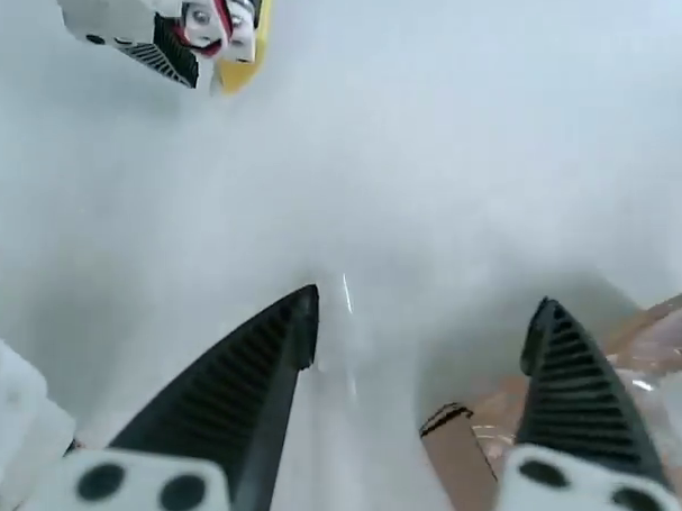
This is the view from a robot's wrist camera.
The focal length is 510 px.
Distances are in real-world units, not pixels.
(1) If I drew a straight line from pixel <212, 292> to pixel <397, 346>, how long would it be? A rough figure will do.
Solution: A string stretched from pixel <212, 292> to pixel <397, 346> would measure 88 mm.
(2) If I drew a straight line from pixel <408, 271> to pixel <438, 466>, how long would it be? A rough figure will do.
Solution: A string stretched from pixel <408, 271> to pixel <438, 466> would measure 93 mm.
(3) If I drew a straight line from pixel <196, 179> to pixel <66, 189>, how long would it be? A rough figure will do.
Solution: A string stretched from pixel <196, 179> to pixel <66, 189> would measure 58 mm.
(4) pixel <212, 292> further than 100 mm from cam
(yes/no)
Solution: yes
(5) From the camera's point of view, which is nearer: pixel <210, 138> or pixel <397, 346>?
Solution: The nearer to the camera, of pixel <210, 138> and pixel <397, 346>, is pixel <397, 346>.
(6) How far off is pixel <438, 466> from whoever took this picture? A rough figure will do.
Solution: From the look of it, pixel <438, 466> is 211 mm from the camera.
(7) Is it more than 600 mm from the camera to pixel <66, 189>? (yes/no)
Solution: no
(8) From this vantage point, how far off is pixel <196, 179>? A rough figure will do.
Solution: The camera is separated from pixel <196, 179> by 259 mm.
